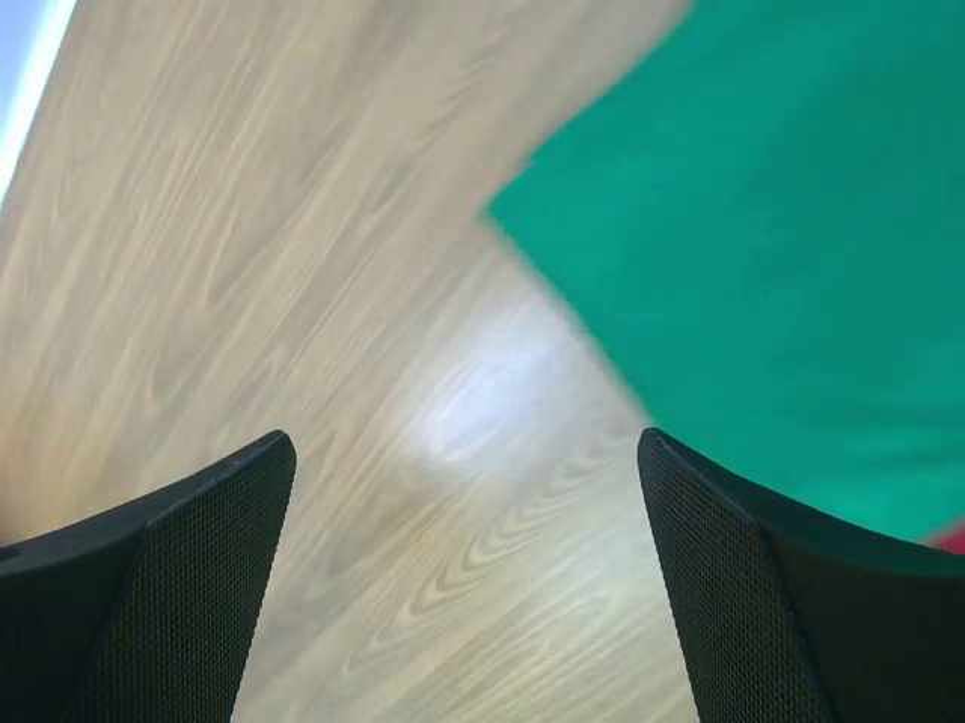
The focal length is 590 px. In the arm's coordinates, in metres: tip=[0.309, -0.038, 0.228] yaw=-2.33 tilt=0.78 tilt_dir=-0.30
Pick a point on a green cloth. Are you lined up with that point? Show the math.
Green cloth: at (745, 219)
Where the gripper would land if lowered vertically: (611, 343)
Gap right in the picture: about 0.061 m
Gap up in the picture: about 0.061 m
Picture right, in the arm's axes = (cos(yaw), sin(yaw)) = (cos(-2.33), sin(-2.33)) = (-0.688, -0.725)
Picture up, in the arm's axes = (-sin(yaw), cos(yaw)) = (0.725, -0.688)
Move = gap right * picture right + gap up * picture up = 0.061 * (-0.688, -0.725) + 0.061 * (0.725, -0.688) = (0.002, -0.086) m
Target = tip + move = (0.309, -0.038) + (0.002, -0.086) = (0.311, -0.124) m
Length of the move = sqrt(0.002^2 + (-0.086)^2) = 0.086 m
Lined up (within 0.02 m)? 0.086 >= 0.02, so no
